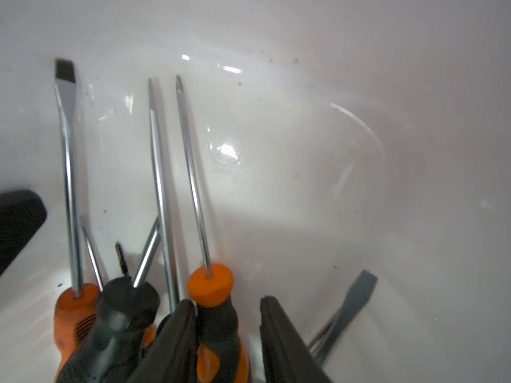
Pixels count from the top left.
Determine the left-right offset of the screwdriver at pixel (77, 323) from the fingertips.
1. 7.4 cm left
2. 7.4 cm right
1.
